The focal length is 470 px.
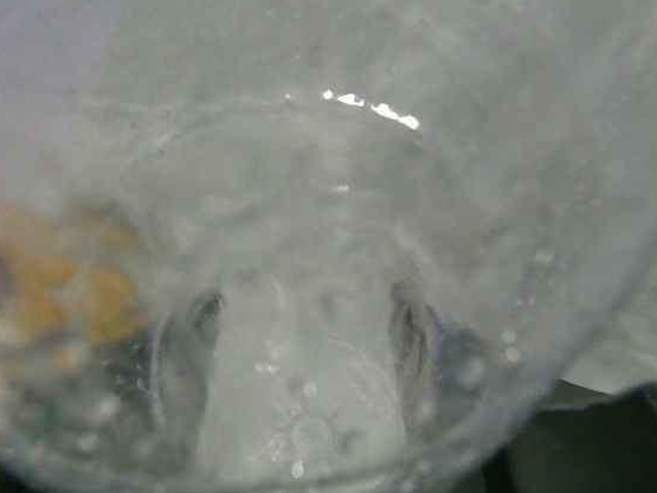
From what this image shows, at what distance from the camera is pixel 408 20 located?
0.31 metres

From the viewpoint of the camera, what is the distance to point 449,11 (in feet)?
0.97

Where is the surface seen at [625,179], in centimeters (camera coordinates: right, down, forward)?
(15.1, -3.4, 23.3)

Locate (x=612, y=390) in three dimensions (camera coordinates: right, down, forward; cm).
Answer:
(13.7, 6.9, 22.3)

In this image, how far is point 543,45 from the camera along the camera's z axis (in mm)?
262

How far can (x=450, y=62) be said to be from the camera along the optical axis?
29.2 centimetres

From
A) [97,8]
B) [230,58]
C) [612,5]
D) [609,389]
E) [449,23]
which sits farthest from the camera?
[97,8]

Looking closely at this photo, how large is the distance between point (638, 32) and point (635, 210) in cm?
9.4

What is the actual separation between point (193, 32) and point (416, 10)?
0.23 metres

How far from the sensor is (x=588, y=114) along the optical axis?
0.24 meters

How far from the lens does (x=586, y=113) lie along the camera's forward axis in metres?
0.25

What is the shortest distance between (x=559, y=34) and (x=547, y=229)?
111mm

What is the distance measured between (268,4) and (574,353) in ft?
1.15

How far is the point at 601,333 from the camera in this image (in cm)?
23.2

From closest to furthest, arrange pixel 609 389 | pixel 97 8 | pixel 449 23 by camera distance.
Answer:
pixel 609 389 → pixel 449 23 → pixel 97 8

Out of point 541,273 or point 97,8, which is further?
point 97,8

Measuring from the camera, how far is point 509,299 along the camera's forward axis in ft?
0.83

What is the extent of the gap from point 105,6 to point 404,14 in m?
0.37

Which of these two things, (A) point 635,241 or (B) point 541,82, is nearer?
(A) point 635,241

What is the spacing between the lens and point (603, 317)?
234 millimetres

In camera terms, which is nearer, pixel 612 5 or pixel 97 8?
pixel 612 5

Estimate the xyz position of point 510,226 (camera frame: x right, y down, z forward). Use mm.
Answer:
(102, -11, 258)

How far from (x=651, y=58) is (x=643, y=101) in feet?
0.07
